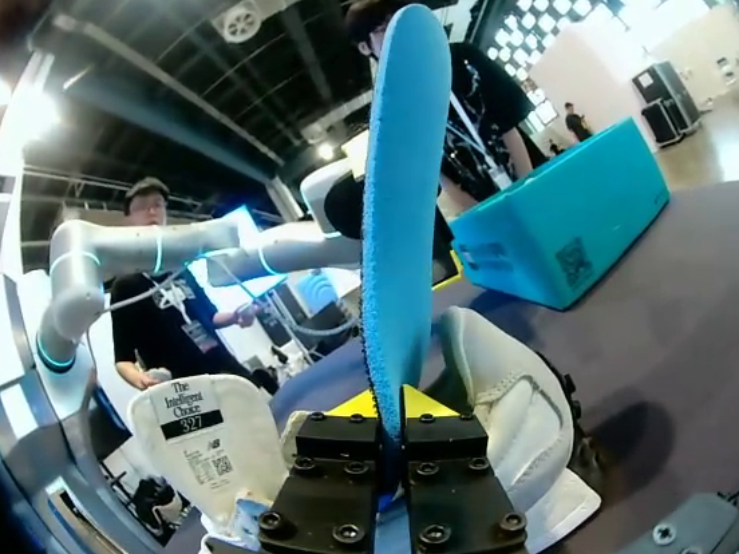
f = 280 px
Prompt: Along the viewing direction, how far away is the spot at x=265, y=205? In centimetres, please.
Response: 652.2 centimetres

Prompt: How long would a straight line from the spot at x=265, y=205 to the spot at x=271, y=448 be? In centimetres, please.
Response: 713.3 centimetres

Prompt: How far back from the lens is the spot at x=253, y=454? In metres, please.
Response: 0.116 metres

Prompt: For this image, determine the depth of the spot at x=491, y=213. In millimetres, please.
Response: 297 millimetres

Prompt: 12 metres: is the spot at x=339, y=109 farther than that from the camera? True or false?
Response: False

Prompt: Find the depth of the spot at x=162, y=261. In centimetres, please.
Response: 49.8 centimetres

